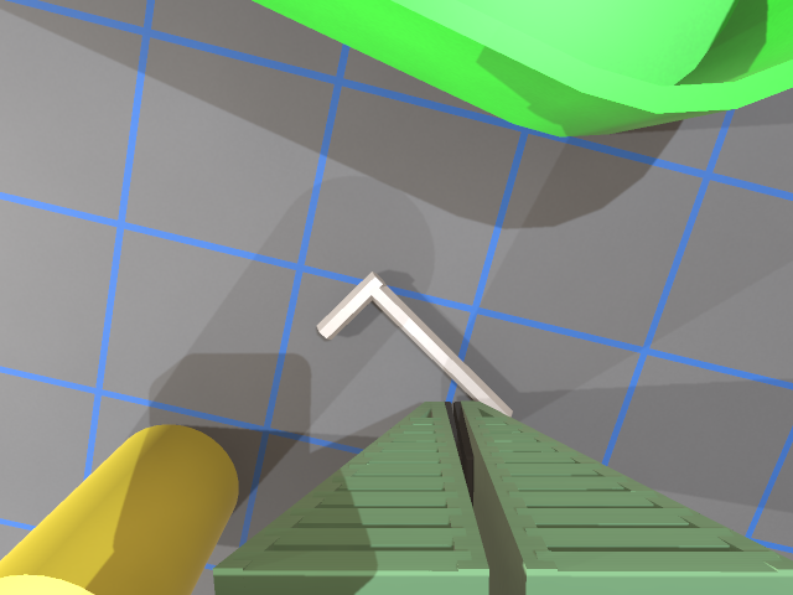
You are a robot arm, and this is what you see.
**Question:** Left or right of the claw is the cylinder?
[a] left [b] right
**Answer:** [a] left

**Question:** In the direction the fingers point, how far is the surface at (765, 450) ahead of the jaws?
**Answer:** 0.5 cm

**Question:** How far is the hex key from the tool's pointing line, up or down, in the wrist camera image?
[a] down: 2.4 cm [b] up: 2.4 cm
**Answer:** [b] up: 2.4 cm

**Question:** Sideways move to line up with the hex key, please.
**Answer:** Left: 0.9 cm

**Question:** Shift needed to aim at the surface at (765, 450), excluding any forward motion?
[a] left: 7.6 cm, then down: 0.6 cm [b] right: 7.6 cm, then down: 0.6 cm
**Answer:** [b] right: 7.6 cm, then down: 0.6 cm

